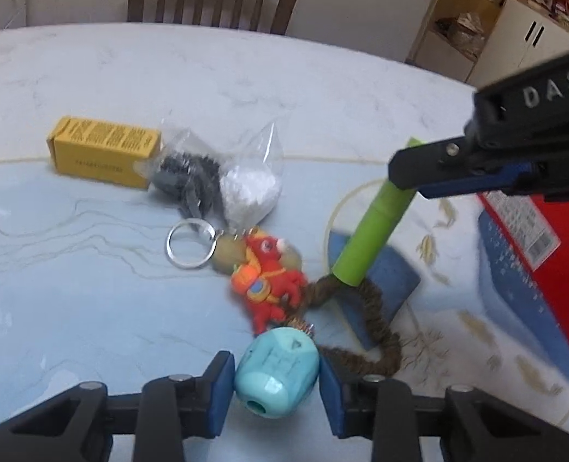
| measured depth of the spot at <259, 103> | 39 centimetres |
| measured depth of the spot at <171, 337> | 20 centimetres |
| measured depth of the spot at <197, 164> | 25 centimetres |
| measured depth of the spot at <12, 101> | 30 centimetres |
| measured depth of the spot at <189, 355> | 19 centimetres |
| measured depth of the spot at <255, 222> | 25 centimetres |
